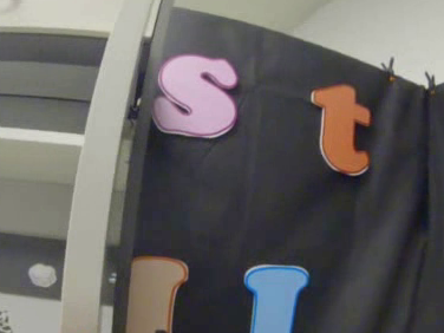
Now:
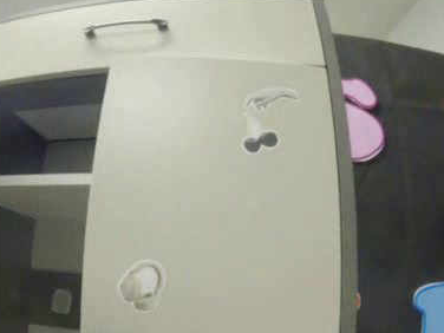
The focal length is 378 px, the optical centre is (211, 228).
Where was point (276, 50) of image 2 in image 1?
[110, 19]
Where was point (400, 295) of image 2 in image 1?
[230, 274]
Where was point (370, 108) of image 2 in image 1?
[228, 88]
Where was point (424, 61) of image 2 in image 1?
[301, 52]
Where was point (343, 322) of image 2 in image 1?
[115, 283]
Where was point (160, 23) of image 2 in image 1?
out of view
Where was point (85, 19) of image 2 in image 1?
out of view
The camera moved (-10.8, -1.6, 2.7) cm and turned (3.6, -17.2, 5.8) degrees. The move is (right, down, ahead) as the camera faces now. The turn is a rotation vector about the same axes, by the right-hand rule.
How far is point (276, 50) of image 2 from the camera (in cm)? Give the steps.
Match in image 1: (110, 19)
Lens distortion: too large to triangulate
Estimated depth ≈ 41.1 cm
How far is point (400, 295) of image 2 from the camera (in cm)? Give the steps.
Match in image 1: (230, 274)
Lens distortion: too large to triangulate
Estimated depth ≈ 70.3 cm
